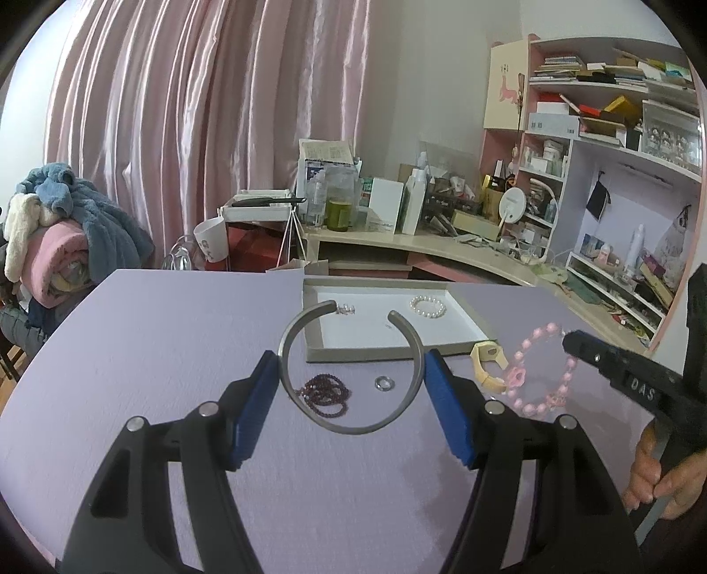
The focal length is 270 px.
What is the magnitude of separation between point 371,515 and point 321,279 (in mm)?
388

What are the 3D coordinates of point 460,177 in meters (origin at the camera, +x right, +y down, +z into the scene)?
(0.522, -0.535, 1.162)

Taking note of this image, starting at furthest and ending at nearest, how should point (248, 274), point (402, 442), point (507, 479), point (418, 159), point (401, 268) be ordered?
point (418, 159)
point (401, 268)
point (248, 274)
point (402, 442)
point (507, 479)

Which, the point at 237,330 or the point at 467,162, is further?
the point at 467,162

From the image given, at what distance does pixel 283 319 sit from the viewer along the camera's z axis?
16.23 inches

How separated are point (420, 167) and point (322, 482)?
1248 millimetres

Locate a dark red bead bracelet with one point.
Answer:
(324,392)

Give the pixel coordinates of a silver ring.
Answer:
(383, 382)

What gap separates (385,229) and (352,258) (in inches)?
6.53

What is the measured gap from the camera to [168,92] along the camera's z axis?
26.61 inches

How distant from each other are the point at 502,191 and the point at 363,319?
1101 millimetres

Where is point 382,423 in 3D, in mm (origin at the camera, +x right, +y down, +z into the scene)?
(13, 60, 110)

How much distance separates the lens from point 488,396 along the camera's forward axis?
31.3 centimetres

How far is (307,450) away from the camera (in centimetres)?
22.8

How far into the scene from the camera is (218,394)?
266 mm

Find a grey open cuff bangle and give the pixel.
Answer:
(348, 426)

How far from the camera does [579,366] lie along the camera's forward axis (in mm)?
373

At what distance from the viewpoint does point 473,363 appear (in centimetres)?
36.6

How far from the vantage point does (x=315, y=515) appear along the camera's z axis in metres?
0.167

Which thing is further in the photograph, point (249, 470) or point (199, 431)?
point (249, 470)
